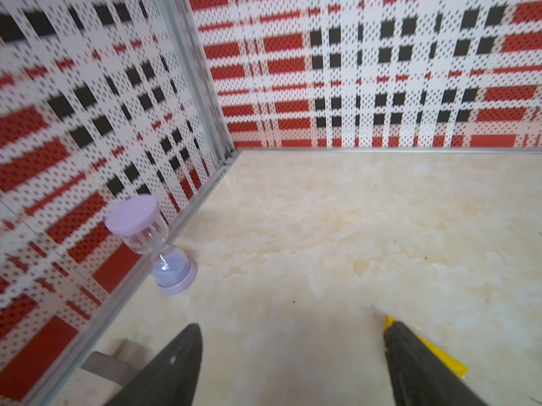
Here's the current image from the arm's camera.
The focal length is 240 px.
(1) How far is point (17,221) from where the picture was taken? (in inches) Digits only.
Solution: 10.3
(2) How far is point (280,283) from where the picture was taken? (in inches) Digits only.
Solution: 10.1
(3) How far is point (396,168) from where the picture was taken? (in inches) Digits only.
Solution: 14.3
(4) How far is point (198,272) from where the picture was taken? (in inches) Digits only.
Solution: 11.5
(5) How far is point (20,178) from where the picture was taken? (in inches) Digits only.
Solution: 10.3
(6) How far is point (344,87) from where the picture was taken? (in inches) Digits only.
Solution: 16.5
